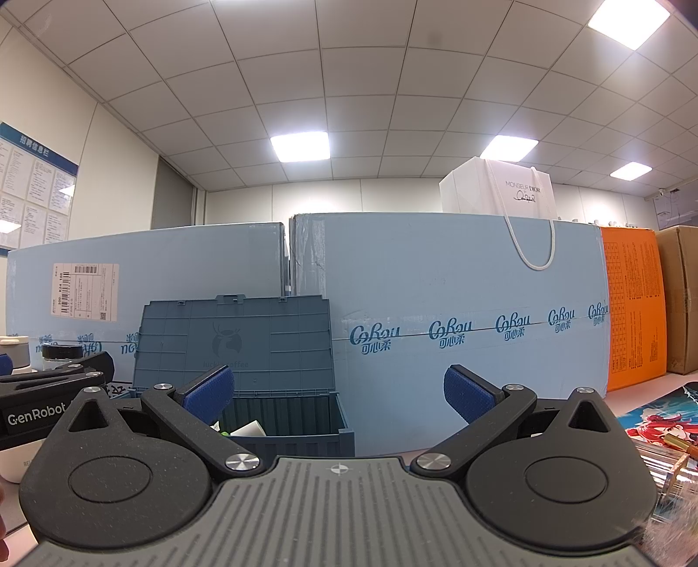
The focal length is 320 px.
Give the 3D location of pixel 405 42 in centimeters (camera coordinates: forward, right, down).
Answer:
(170.1, 45.9, -167.4)

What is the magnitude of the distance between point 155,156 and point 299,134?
1.589 metres

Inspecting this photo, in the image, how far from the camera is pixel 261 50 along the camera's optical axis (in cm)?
174.7

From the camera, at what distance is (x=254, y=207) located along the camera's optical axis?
417.0cm

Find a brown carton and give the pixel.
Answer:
(681, 301)

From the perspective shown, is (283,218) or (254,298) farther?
(283,218)

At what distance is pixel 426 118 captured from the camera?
2.723m

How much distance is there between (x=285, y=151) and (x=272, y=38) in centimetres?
167.7

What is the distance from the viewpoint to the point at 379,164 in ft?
12.341

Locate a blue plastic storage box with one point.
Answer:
(288, 432)

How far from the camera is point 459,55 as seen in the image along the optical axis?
5.828 ft

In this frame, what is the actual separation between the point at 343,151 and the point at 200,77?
1.872 m

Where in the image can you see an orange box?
[633,305]

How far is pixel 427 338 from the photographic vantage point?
0.346m

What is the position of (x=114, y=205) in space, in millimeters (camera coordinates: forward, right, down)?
(2304, -1949, -737)

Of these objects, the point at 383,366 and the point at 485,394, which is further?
the point at 383,366

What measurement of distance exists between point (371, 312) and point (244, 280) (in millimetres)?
147

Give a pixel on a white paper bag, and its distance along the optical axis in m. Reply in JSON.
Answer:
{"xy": [497, 192], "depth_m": 0.389}

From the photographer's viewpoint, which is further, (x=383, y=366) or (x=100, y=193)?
(x=100, y=193)

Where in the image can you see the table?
(646, 393)

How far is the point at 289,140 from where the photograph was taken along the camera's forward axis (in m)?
3.060

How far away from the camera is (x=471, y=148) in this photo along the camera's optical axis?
326.2cm
